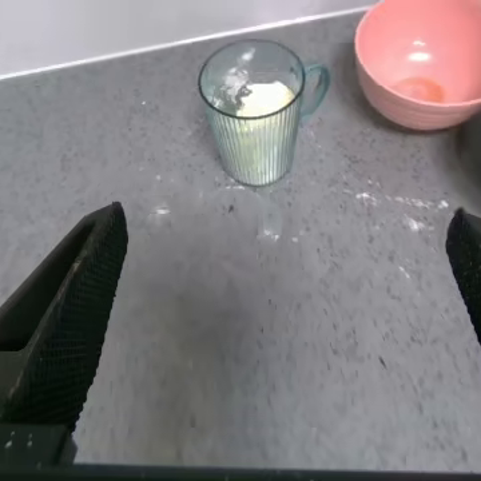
the cup @ x=254, y=74 z-depth: 37.2 cm
true width of the cup @ x=254, y=74: 8.8 cm
